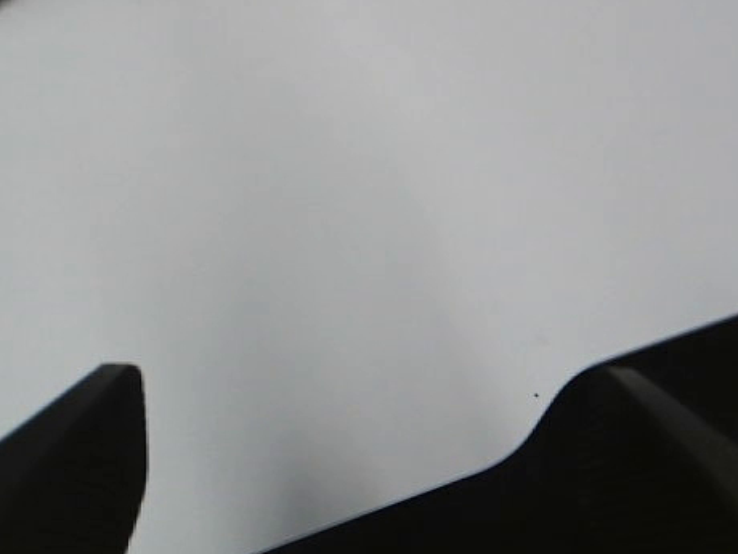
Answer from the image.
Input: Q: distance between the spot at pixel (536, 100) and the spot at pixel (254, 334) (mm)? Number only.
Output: 175
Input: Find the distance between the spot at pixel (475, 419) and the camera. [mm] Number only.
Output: 333
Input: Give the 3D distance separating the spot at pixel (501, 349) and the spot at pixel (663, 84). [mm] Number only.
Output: 159
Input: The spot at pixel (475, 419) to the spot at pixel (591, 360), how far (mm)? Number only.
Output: 57
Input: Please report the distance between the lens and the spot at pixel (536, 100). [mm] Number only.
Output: 379
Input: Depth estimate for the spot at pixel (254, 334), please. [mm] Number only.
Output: 338
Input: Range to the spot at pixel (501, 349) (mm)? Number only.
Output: 342
